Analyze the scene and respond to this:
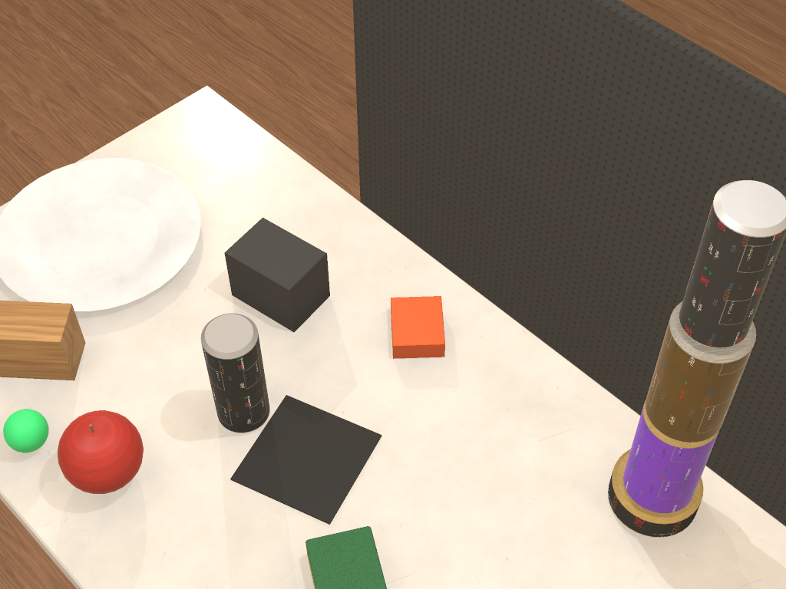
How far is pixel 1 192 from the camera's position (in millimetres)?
2404

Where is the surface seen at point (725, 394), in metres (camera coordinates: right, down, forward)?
(0.263, 0.079, 0.915)

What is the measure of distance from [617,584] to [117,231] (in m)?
0.676

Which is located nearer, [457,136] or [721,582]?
[721,582]

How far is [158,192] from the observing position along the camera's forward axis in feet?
4.457

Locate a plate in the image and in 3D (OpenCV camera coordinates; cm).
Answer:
(97, 234), at (-33.8, -6.9, 132.6)

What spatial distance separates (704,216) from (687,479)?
42.3 centimetres

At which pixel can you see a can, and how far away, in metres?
[733,263], 0.801 metres

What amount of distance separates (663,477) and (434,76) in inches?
29.62

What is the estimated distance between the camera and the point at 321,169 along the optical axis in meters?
2.443

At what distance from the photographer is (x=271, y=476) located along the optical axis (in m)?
1.127

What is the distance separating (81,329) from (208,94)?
0.390m

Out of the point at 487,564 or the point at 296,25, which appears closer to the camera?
the point at 487,564

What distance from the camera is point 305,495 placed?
3.654 feet

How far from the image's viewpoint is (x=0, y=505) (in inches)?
76.52

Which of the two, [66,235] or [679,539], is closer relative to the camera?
[679,539]

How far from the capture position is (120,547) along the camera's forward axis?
1.083 m

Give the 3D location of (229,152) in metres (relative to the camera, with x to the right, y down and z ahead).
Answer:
(-0.199, -0.174, 1.416)

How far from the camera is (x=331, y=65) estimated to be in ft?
8.707
